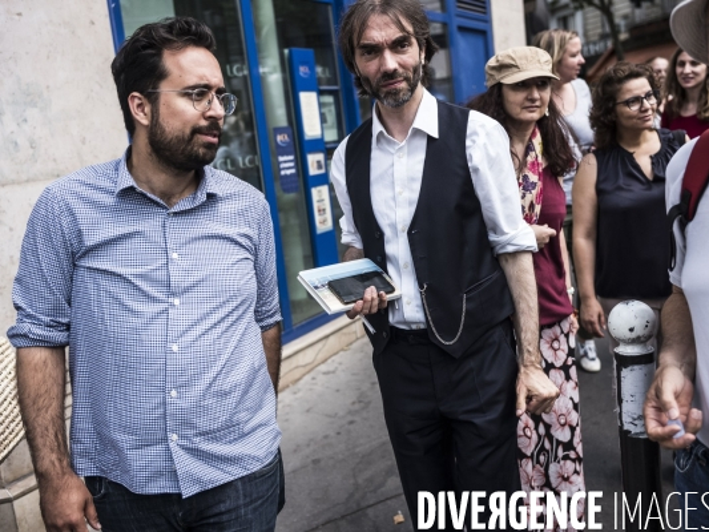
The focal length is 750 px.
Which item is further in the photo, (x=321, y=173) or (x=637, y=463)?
(x=321, y=173)

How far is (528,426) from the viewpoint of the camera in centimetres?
306

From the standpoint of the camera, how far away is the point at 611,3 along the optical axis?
79.3 feet

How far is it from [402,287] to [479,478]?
71 cm

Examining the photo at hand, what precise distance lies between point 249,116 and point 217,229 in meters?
3.36

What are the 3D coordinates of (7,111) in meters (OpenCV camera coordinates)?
(-1.60, -0.72, 3.50)

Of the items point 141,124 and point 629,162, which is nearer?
point 141,124

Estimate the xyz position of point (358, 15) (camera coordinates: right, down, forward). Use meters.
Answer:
(0.01, -0.82, 2.47)

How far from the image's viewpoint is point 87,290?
2037 millimetres

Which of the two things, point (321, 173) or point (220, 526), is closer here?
point (220, 526)

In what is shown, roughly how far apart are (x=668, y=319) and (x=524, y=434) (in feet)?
4.36

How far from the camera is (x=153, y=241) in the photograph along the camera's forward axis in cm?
205

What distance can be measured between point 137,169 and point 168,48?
1.15 feet

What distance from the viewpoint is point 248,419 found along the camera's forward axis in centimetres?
212

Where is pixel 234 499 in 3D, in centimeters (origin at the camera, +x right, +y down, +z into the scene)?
(-33, 64, 207)

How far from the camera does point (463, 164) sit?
239 cm

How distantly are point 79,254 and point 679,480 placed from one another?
1.66m

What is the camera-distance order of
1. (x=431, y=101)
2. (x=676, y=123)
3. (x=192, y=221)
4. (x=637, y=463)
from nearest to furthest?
1. (x=637, y=463)
2. (x=192, y=221)
3. (x=431, y=101)
4. (x=676, y=123)

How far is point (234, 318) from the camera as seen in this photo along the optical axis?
213 centimetres

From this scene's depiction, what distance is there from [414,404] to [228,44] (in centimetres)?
351

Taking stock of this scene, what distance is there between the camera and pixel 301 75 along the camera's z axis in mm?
5689

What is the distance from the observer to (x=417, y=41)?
8.23 feet

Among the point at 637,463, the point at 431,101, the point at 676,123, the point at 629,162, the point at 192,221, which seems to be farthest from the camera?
the point at 676,123
